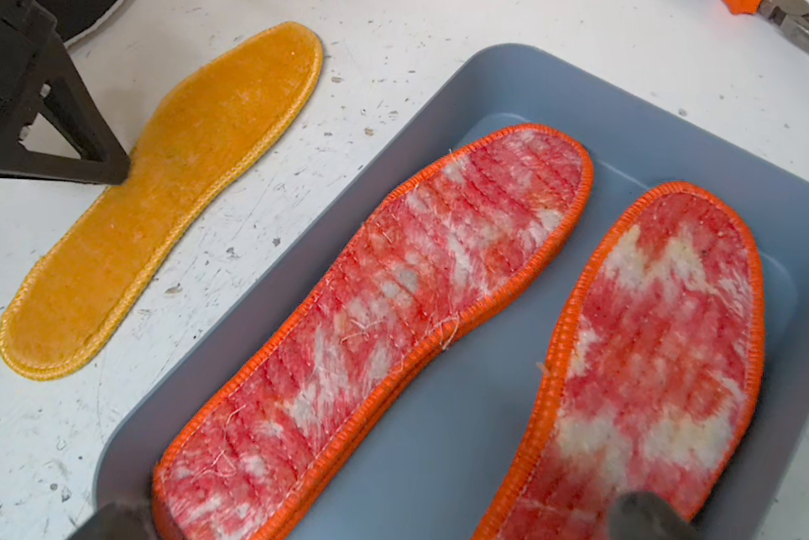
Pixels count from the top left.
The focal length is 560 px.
1. Which one, the orange-yellow insole near (234, 104) or the red-speckled insole near (469, 230), is not the rightmost of the two?
the orange-yellow insole
2. If a laser pointer held at the red-speckled insole near (469, 230) put its dot on the orange-yellow insole near (234, 104), in which direction across the image was it shining, left or right?
left
